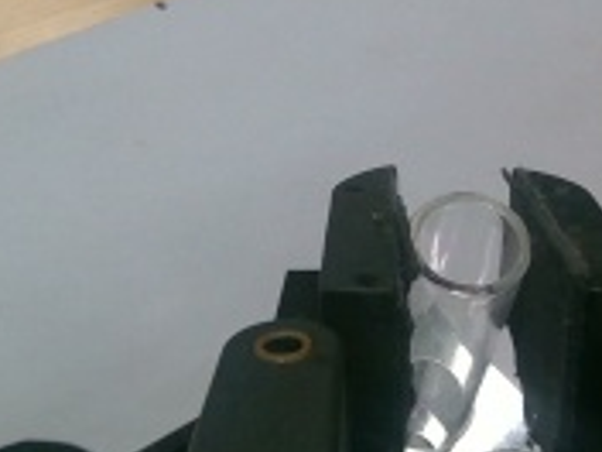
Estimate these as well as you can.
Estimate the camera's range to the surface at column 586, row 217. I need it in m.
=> The surface at column 586, row 217 sits about 0.087 metres away.
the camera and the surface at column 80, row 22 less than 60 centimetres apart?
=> Yes.
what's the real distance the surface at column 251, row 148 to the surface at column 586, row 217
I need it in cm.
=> That's roughly 19.2 centimetres.
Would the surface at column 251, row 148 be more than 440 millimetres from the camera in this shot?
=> No.
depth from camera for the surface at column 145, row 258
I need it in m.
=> Looks like 0.238 metres.
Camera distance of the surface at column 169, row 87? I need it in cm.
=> Around 29.0 centimetres.
